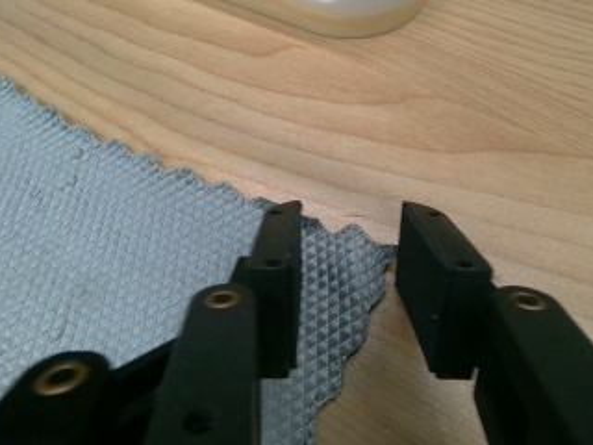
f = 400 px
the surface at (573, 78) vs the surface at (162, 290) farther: The surface at (573, 78)
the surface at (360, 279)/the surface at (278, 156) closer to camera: The surface at (360, 279)
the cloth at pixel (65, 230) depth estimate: 122 mm
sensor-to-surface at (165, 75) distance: 150 mm
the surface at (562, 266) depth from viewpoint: 108 mm
